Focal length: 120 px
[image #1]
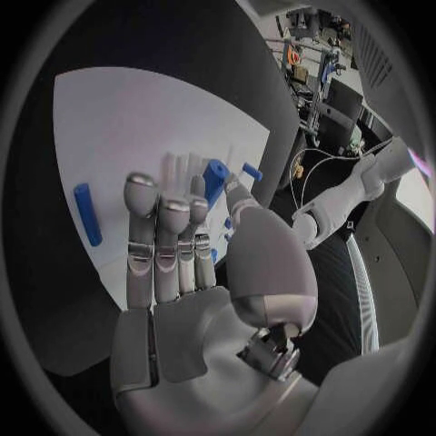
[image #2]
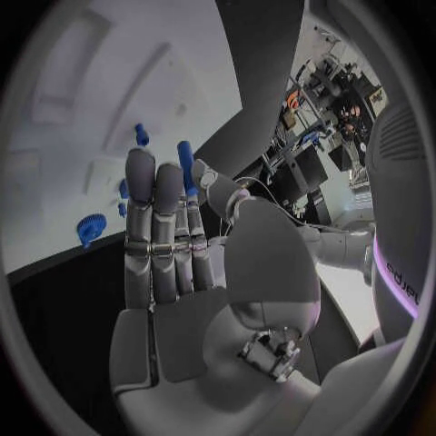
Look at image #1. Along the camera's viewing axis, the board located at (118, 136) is 79 mm out.
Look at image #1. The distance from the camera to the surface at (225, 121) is 158 mm.
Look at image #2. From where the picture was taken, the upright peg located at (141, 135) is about 99 mm away.
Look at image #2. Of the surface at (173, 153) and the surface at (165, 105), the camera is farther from the surface at (173, 153).
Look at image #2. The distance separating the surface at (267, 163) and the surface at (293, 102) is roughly 562 mm.
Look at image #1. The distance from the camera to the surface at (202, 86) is 112 mm.
